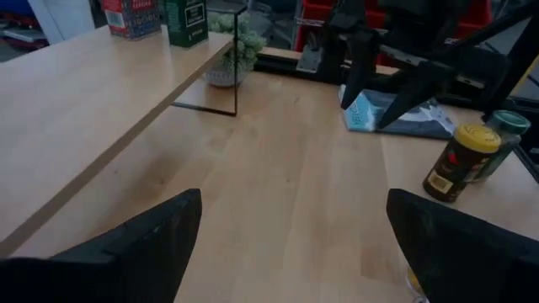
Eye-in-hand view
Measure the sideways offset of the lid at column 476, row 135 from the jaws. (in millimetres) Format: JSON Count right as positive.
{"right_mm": 237}
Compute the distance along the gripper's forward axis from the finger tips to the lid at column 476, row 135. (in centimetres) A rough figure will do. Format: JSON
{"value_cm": 22}
